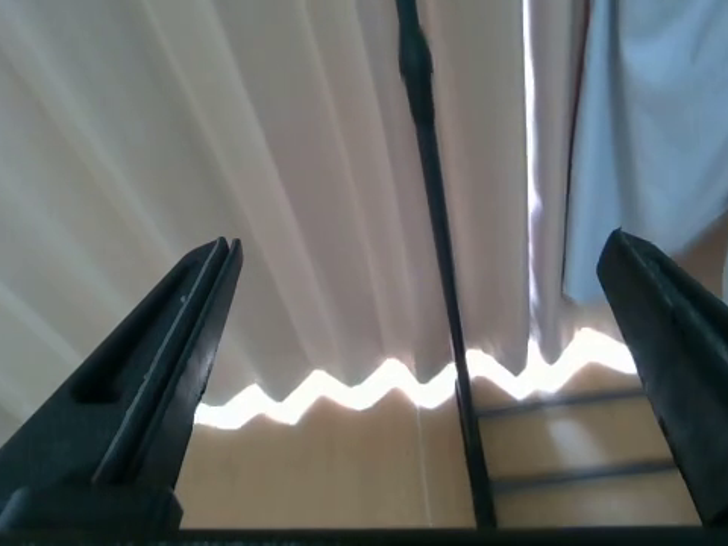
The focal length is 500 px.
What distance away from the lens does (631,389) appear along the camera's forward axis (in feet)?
3.300

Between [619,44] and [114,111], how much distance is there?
0.667 meters

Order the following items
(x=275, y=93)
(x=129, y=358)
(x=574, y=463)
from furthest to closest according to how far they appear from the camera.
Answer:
(x=574, y=463)
(x=275, y=93)
(x=129, y=358)

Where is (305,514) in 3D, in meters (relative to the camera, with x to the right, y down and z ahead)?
(-0.118, 0.494, 1.012)

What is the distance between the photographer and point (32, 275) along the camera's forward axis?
94.2cm

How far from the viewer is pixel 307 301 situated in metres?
0.956

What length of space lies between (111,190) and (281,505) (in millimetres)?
703

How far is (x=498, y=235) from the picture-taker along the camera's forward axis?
33.25 inches

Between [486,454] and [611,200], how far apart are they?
0.556 metres

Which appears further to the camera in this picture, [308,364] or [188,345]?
[308,364]

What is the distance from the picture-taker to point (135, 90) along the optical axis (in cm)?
68.8

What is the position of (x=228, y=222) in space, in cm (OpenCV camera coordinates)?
(-23.0, -8.7, 85.3)

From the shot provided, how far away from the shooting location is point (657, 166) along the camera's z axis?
2.109ft

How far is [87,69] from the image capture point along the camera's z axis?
0.659 meters

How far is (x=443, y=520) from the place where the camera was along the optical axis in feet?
3.050

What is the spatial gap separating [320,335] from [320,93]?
507mm

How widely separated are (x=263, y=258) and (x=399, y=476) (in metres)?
0.524

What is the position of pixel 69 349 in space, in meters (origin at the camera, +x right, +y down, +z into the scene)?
(-0.650, 0.169, 1.111)

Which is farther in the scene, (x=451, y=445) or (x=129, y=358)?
(x=451, y=445)

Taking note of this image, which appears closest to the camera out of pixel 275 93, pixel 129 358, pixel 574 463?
pixel 129 358

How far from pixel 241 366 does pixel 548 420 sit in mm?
667

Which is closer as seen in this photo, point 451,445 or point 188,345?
point 188,345

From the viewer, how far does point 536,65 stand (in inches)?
24.81
